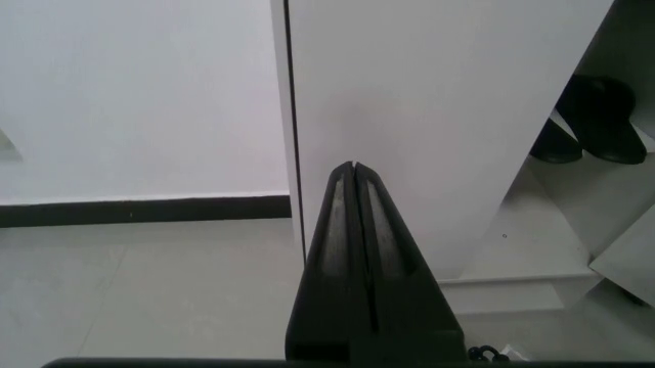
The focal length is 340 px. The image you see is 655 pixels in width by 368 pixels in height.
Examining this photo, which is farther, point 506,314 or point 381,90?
point 506,314

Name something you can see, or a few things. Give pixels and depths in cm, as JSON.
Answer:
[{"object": "closed door", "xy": [430, 102], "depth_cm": 29.8}]

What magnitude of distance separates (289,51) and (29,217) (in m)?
0.865

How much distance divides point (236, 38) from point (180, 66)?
11.1cm

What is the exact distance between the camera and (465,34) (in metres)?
0.258

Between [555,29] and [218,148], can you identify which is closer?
[555,29]

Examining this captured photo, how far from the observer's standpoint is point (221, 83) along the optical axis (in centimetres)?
58.3

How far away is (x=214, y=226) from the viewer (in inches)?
31.58

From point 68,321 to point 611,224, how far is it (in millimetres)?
1000

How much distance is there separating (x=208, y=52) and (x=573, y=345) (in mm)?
853

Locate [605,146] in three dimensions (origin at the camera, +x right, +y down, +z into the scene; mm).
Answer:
(370, -55, 439)

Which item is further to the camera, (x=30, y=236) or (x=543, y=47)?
(x=30, y=236)

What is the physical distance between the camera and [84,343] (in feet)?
2.045

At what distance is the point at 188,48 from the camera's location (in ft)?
1.768

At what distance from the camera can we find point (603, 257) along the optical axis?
54.3 centimetres

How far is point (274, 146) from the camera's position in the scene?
0.680m

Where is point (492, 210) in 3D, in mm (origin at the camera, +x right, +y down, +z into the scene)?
(208, 27, 416)

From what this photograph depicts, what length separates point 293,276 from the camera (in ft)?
2.356
